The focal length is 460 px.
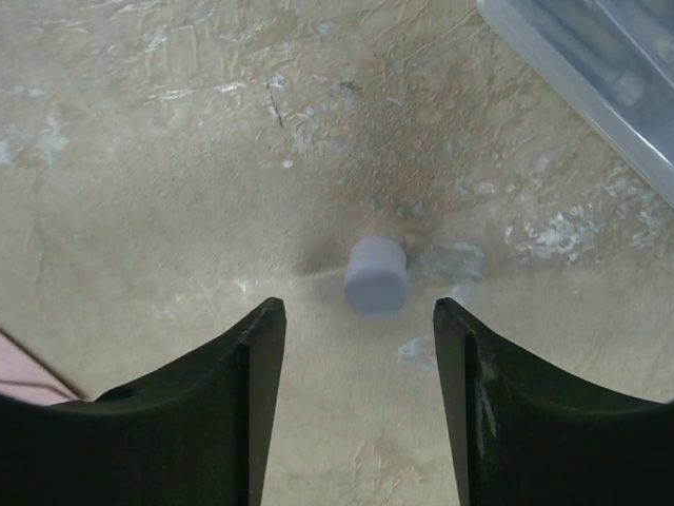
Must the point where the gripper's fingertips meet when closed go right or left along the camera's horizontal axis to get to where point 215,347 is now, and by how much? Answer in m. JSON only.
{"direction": "left", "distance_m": 0.038}

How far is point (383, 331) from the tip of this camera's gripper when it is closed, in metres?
0.025

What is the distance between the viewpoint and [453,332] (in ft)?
0.416

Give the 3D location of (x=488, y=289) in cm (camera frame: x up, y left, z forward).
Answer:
(-1.3, -5.3, 15.7)

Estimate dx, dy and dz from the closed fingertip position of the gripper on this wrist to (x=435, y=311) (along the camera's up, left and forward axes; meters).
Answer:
(0.008, -0.027, 0.010)

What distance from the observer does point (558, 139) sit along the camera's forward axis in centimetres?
13.2

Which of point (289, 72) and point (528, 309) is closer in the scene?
point (289, 72)

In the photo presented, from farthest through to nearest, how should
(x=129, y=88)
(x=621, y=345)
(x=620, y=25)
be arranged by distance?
(x=621, y=345) → (x=129, y=88) → (x=620, y=25)

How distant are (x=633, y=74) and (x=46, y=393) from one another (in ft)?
0.814

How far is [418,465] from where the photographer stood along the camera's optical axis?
202 mm

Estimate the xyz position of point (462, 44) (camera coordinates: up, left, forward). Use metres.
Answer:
(0.057, -0.035, 0.124)

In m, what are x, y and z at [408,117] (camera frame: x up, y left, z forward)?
(0.040, -0.021, 0.134)

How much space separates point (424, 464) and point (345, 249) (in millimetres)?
113

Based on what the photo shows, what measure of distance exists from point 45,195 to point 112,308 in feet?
0.154

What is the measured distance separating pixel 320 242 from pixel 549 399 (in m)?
0.093

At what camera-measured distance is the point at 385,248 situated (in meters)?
0.148

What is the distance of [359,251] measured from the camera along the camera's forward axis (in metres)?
0.148

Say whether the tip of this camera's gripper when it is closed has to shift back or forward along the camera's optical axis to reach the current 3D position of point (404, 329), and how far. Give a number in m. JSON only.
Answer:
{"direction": "forward", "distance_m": 0.021}

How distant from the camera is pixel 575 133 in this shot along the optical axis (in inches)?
5.13

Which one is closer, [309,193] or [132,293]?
[309,193]

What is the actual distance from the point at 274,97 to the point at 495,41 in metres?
0.064

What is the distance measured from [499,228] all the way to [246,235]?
85 millimetres

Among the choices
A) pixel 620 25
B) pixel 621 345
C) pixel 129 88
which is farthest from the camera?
pixel 621 345

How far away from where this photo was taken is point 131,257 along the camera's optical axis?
0.551ft

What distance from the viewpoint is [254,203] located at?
0.501 ft

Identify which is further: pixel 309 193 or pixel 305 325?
pixel 305 325

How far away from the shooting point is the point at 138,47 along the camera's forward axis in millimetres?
134
